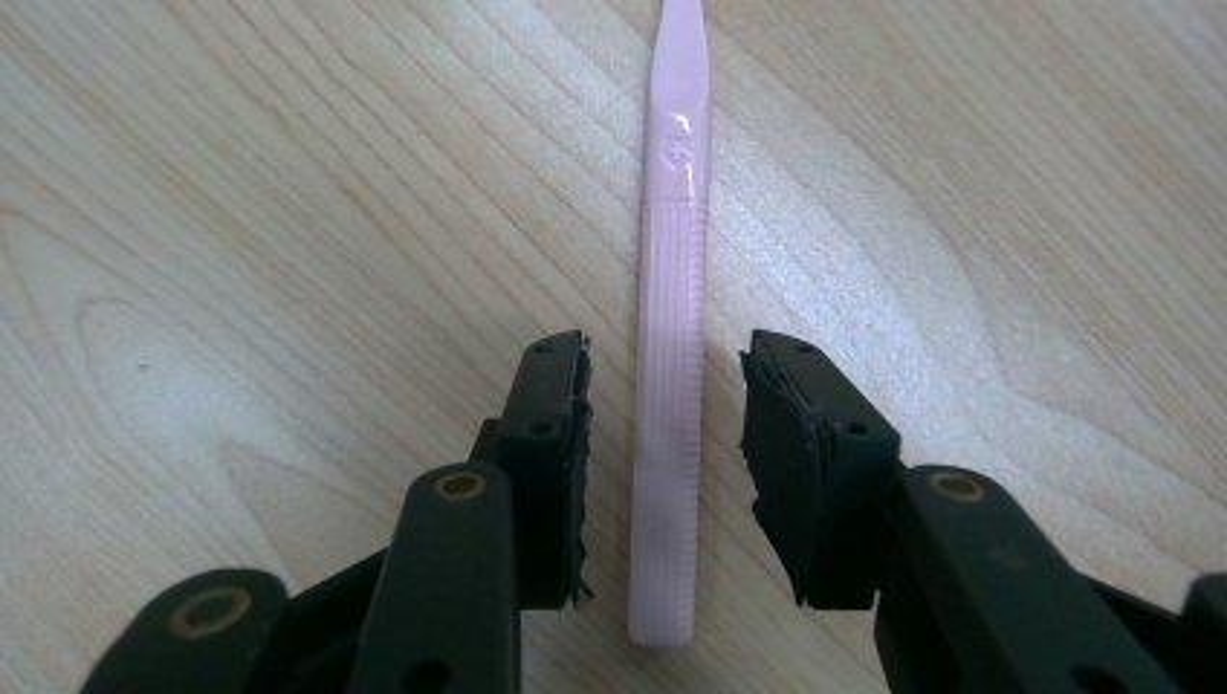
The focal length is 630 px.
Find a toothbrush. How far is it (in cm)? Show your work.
Location: (669, 244)
Endpoints: (641, 322), (701, 324)
Size in the image = √((701 − 641)² + (324 − 322)²) = 60 px
Actual size ≈ 1.2 cm
Distance = focal length × actual size / size in the image = 630 × 1.2 / 60 = 12.6 cm
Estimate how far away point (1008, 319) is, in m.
0.123
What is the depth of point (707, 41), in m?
0.125
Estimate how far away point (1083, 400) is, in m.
0.123
